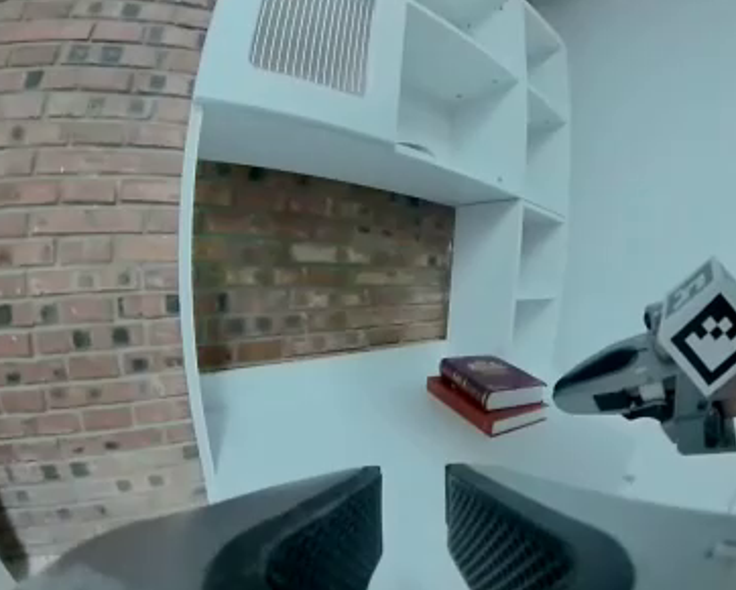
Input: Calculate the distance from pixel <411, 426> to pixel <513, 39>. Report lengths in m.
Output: approx. 1.018 m
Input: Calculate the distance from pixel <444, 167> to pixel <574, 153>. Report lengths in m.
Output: approx. 0.621 m
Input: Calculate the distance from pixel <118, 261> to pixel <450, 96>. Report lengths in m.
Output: approx. 0.924 m
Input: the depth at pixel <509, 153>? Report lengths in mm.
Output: approx. 703 mm
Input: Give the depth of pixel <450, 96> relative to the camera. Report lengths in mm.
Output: approx. 786 mm
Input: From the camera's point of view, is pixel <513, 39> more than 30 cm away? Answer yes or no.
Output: yes
